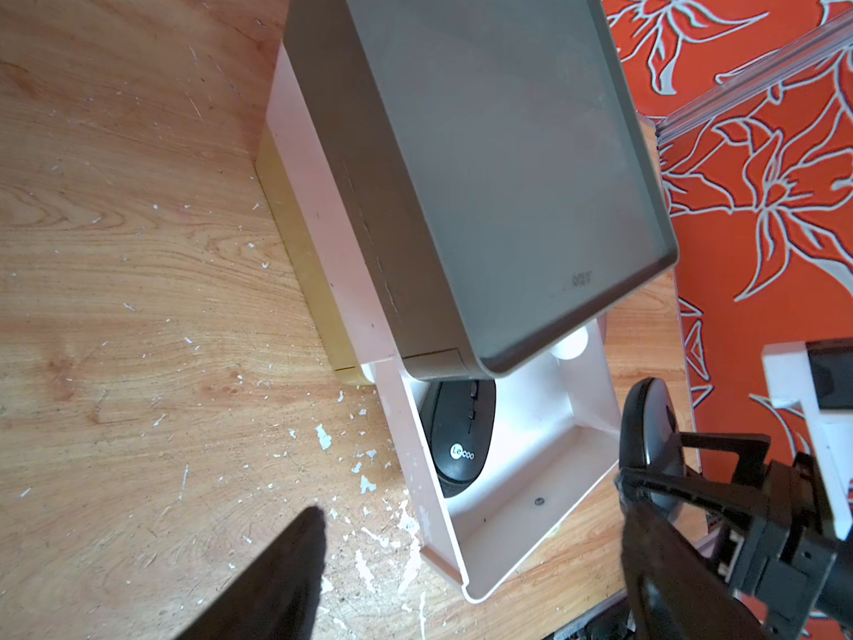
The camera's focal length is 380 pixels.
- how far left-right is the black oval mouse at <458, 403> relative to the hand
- 0.4 in left
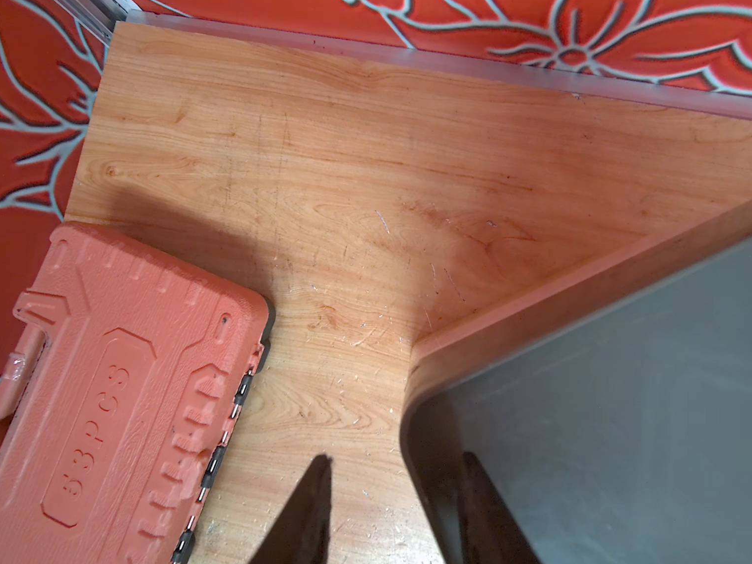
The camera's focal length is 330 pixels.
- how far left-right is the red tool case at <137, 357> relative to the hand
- 7.9 in left
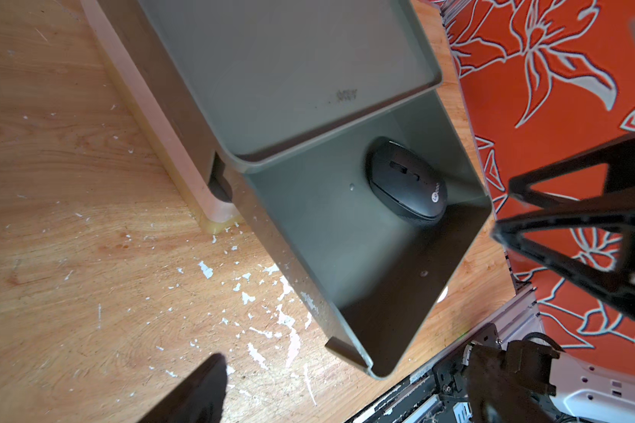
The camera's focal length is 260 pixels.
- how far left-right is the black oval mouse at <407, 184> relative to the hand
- 2.3 in right
